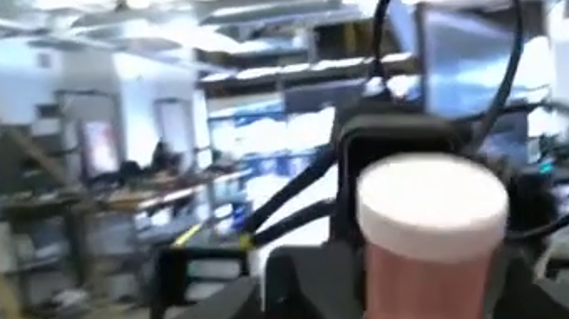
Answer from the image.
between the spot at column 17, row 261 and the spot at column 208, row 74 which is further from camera The spot at column 208, row 74.
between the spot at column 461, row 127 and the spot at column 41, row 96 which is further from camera The spot at column 41, row 96.
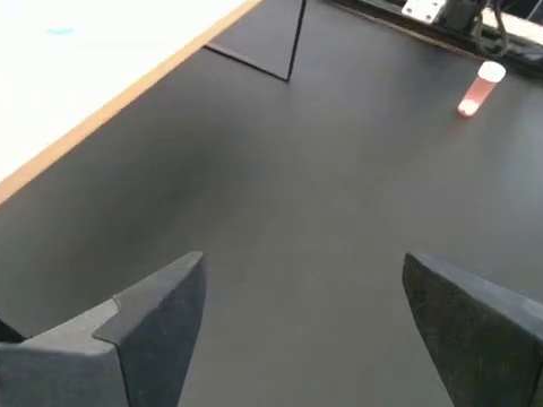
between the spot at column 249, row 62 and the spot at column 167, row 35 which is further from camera The spot at column 249, row 62.
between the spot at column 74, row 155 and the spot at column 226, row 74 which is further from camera The spot at column 226, row 74.
